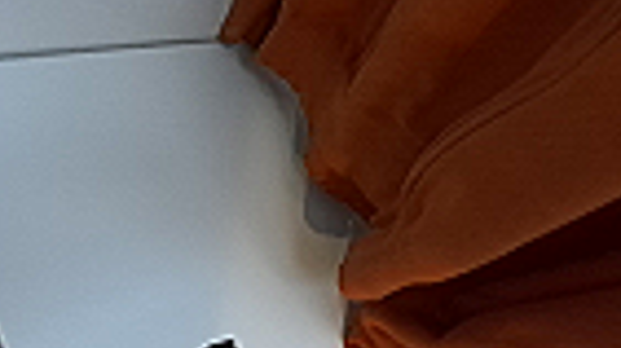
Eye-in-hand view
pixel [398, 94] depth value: 30 cm.
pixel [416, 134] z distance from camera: 30 cm.
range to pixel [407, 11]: 27 cm.
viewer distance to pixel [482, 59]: 26 cm.
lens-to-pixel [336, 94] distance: 34 cm.
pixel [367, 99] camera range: 31 cm.
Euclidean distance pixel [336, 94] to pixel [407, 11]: 9 cm.
